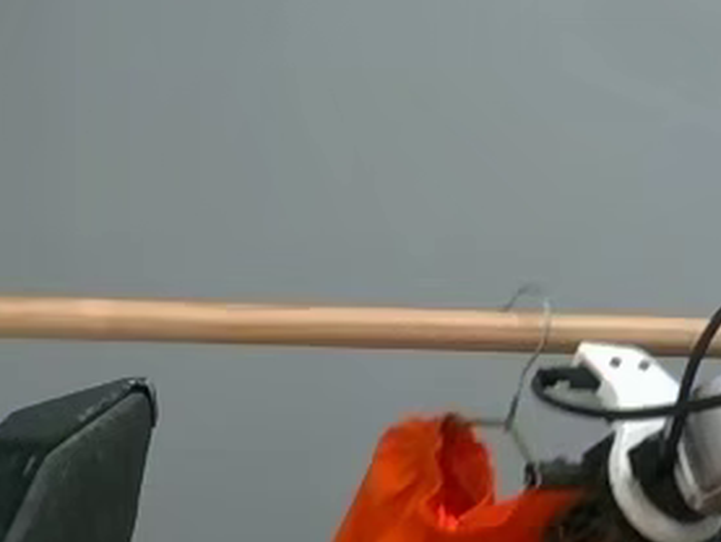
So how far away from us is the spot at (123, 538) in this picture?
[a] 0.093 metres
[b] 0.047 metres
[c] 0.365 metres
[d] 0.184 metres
a
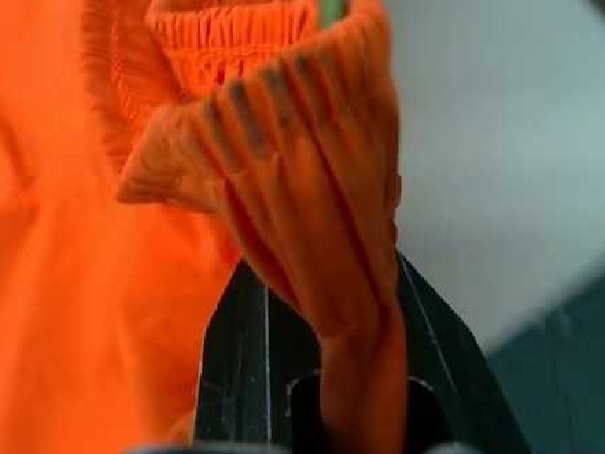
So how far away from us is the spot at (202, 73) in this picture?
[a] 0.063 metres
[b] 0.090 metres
b
